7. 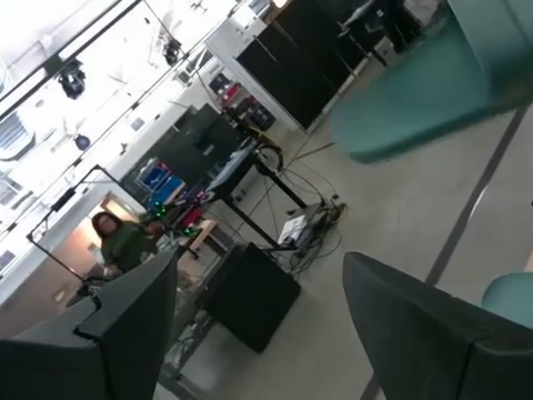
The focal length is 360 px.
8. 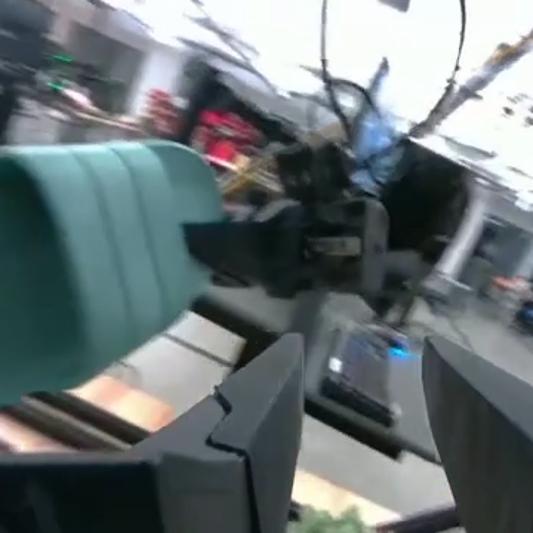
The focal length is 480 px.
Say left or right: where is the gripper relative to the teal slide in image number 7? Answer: left
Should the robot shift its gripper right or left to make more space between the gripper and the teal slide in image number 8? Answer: right
